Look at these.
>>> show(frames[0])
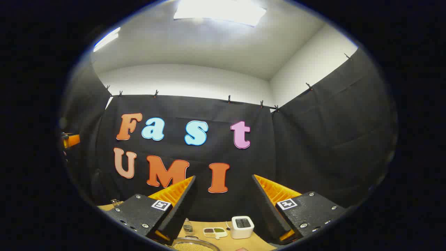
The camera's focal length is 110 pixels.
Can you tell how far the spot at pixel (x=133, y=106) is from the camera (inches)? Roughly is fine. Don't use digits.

Thirty-two inches.

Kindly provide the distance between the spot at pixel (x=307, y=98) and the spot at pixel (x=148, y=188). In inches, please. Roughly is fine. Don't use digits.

Seventy-two inches.

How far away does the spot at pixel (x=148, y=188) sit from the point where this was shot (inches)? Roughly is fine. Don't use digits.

Twenty-five inches.

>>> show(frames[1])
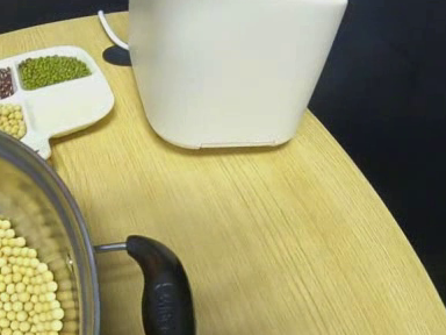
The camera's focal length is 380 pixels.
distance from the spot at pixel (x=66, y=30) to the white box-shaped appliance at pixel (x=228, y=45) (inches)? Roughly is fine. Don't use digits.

Thirteen inches.

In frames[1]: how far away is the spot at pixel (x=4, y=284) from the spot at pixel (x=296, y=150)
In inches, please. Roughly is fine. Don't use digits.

Ten inches.

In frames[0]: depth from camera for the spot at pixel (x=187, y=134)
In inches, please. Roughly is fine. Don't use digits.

Thirty-five inches.

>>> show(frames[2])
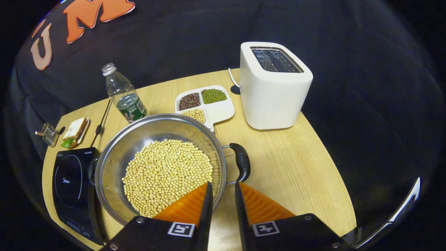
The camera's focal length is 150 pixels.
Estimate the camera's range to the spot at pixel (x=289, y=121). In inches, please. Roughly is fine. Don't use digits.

Twelve inches.

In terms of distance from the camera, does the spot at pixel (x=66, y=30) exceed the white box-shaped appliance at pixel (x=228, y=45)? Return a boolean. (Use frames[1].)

True

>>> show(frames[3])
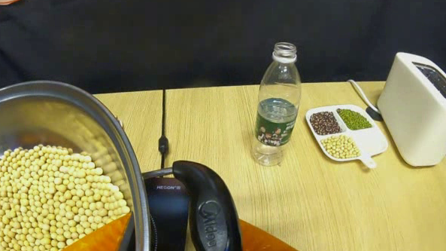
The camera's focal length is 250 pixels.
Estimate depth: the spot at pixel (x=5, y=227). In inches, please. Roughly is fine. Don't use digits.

Five inches.

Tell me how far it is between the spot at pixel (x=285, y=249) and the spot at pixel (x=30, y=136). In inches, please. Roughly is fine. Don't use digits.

Nine inches.

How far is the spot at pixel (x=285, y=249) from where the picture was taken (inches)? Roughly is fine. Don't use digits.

Four inches.

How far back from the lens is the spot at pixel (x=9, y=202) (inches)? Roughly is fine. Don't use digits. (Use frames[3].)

Five inches.

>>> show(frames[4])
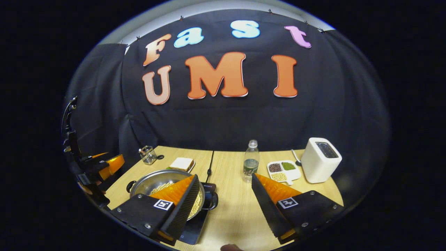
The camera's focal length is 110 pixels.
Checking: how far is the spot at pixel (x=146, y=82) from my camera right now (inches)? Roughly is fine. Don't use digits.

Twenty-three inches.

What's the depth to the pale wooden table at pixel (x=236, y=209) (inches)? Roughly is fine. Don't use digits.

Ten inches.

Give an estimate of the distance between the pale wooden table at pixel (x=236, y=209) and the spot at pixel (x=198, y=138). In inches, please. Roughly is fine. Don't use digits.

Twenty inches.

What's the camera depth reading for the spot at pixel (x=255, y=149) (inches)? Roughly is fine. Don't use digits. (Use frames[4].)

Thirteen inches.

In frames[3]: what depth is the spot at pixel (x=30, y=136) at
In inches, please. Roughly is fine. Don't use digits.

Seven inches.

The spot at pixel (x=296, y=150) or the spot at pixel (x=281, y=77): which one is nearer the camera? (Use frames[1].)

The spot at pixel (x=281, y=77).

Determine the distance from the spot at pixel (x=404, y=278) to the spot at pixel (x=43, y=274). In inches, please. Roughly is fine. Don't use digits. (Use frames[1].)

Ten inches.

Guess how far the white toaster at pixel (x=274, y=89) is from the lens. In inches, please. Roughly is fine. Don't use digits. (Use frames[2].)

Nine inches.

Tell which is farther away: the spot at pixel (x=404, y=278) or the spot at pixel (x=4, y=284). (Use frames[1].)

The spot at pixel (x=404, y=278).

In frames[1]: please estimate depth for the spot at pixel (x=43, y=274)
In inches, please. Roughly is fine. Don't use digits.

Seven inches.

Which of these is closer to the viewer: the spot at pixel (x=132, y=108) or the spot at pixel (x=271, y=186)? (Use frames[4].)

The spot at pixel (x=271, y=186).

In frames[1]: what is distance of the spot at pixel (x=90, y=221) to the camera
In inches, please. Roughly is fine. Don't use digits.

Nine inches.

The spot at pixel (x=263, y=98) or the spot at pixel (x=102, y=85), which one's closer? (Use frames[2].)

The spot at pixel (x=263, y=98).

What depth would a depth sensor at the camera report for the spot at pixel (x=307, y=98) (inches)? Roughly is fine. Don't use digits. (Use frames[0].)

Thirty-six inches.

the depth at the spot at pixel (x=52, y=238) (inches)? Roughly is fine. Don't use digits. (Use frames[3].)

Five inches.

